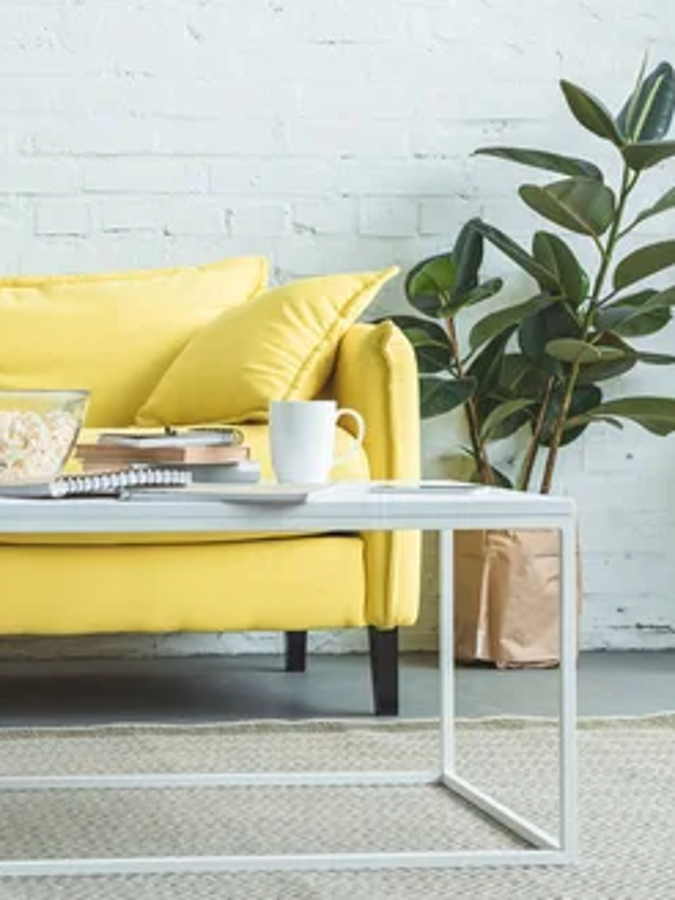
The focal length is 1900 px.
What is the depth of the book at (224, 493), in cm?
187.5
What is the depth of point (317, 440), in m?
2.03
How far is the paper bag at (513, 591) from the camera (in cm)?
348.0
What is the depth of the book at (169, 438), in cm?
212.9
